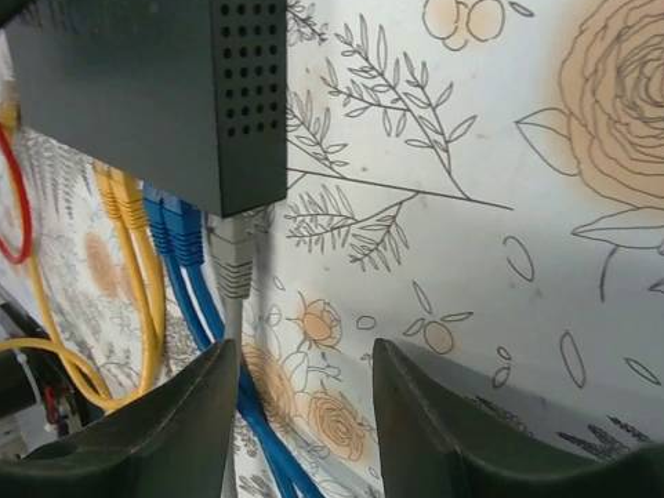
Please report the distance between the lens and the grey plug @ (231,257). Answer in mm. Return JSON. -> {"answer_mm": 171}
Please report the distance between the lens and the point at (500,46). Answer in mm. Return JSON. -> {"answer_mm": 111}
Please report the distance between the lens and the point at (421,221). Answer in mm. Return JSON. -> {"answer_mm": 136}
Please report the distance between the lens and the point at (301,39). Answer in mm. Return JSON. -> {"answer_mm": 147}
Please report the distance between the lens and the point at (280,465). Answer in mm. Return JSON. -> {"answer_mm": 202}
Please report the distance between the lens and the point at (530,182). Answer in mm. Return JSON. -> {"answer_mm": 114}
